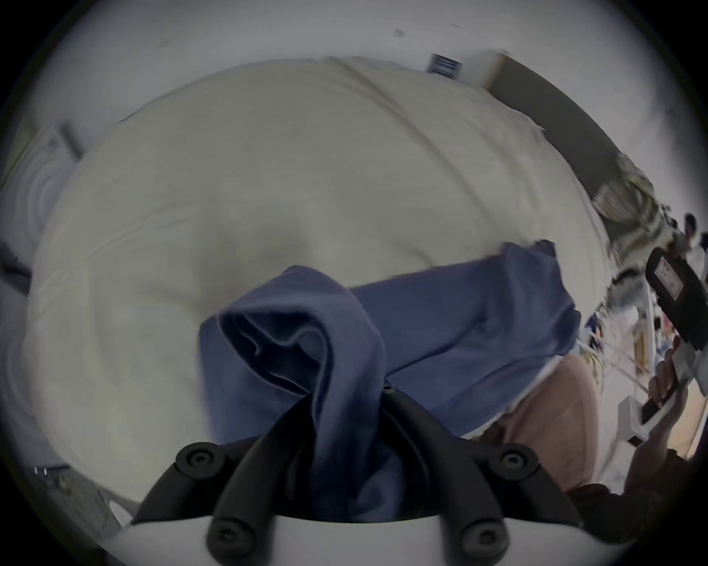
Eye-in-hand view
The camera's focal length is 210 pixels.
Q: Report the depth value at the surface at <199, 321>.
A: 16.2 cm
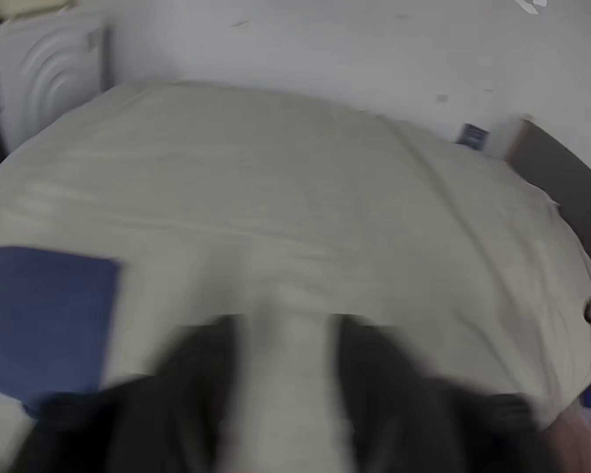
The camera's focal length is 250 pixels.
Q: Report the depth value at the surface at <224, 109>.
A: 70.2 cm
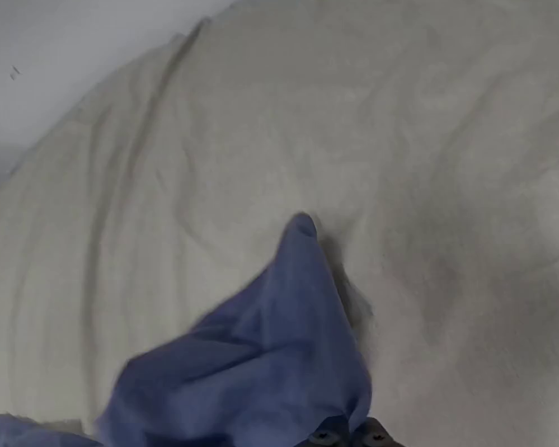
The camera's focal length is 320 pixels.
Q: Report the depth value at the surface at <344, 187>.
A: 21.2 cm
